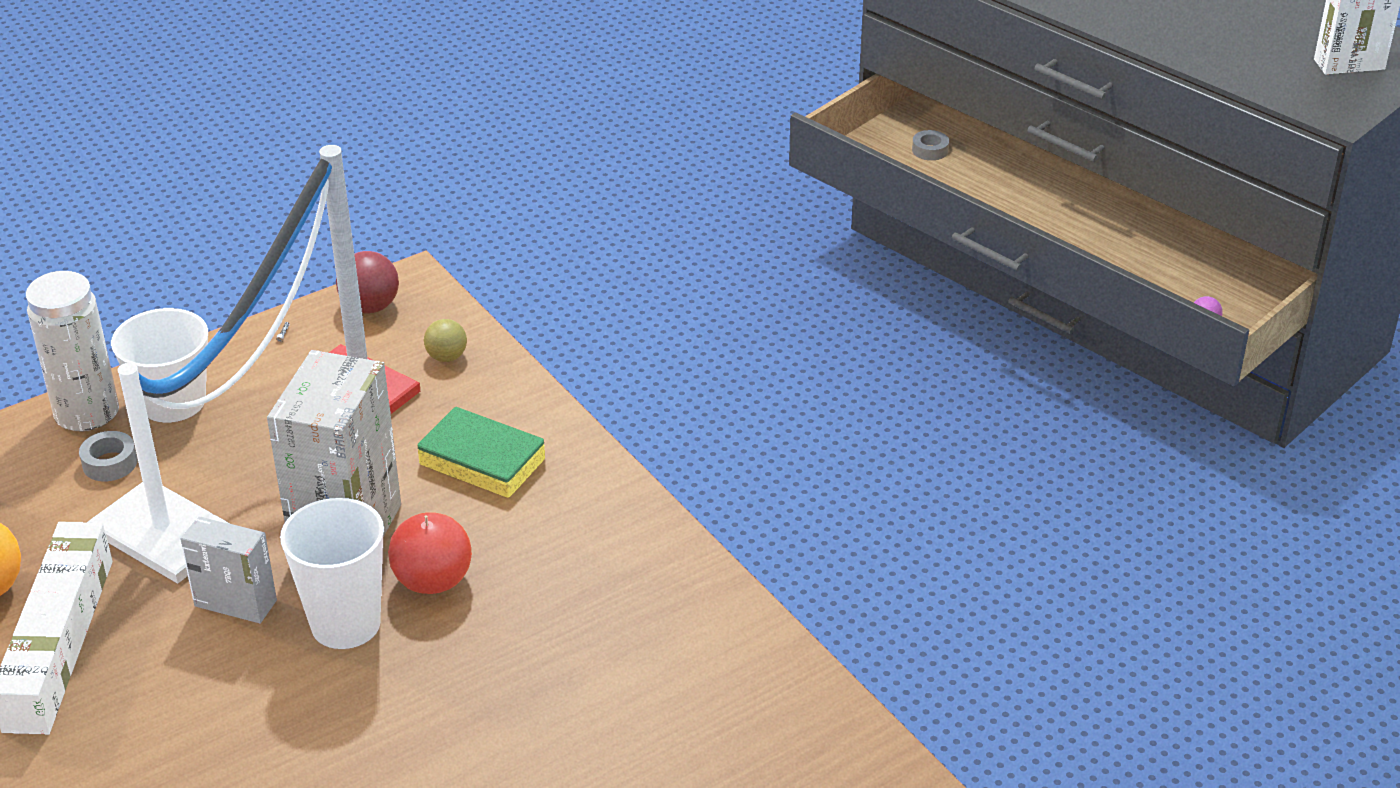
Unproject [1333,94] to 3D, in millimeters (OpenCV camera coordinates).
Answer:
(831, -393, 2818)

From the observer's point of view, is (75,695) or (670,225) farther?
(670,225)

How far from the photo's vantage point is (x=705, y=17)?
4.001 m

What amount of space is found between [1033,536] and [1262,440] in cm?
40.3

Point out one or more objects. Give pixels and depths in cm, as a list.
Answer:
- cup (343,587): 178.1 cm

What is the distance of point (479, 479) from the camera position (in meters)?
1.989

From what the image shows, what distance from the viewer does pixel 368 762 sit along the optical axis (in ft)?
5.710

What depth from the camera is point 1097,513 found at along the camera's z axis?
9.665 feet

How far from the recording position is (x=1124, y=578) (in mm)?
2848

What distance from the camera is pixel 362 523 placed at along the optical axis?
182.9 cm

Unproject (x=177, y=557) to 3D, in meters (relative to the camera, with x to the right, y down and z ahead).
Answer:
(-0.463, 0.145, 1.904)

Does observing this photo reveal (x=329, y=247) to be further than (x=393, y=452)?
Yes

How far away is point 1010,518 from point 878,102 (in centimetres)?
74.7

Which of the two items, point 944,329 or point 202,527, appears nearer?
point 202,527

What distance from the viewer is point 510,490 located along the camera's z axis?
6.501ft

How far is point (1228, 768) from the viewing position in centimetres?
259.4

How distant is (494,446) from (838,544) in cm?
98.4

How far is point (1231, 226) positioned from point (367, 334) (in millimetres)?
1298
